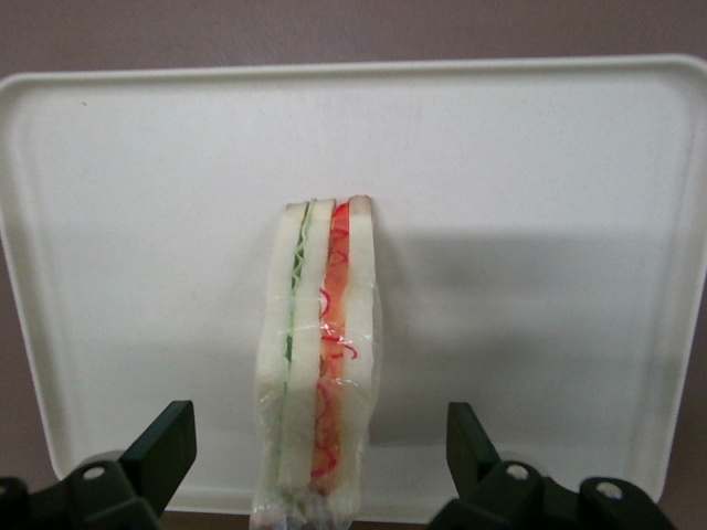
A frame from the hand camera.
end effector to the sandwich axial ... 1.3 cm
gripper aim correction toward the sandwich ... left by 0.3 cm; up by 1.2 cm
